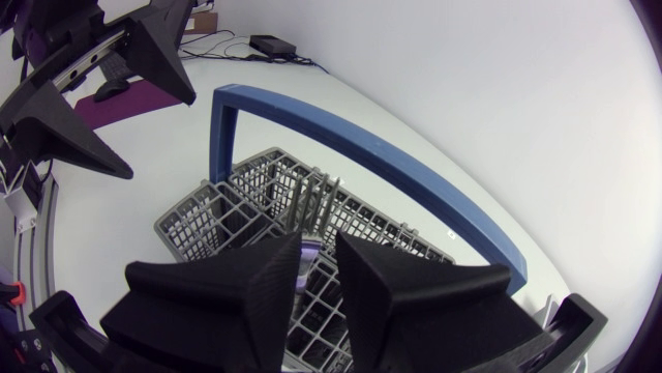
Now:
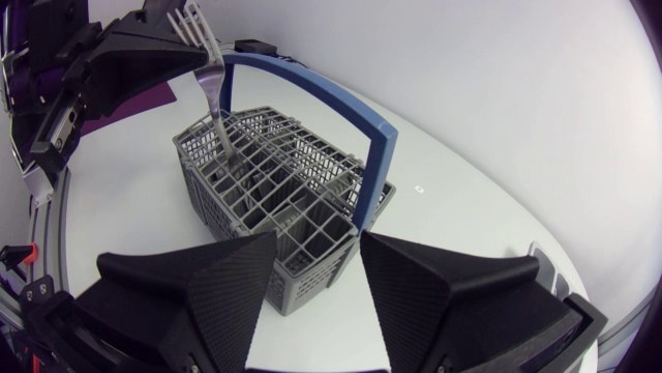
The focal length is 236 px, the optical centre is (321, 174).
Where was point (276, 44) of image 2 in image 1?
[295, 42]
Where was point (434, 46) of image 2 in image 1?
[474, 70]
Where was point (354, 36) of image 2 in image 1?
[384, 46]
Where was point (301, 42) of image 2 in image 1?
[323, 44]
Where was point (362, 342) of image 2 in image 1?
out of view
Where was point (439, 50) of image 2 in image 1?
[478, 76]
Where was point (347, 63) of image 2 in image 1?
[373, 74]
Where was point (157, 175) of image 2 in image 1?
[156, 204]
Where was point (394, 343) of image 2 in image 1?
on the gripper
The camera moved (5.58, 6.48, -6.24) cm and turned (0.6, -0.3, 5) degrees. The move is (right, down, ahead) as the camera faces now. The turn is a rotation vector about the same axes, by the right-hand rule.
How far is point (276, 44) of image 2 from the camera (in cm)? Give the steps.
In image 1: (295, 42)
Lens distortion: too large to triangulate
Estimated depth ≈ 103.6 cm
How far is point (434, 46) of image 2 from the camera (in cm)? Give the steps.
In image 1: (474, 70)
Lens distortion: too large to triangulate
Estimated depth ≈ 53.8 cm
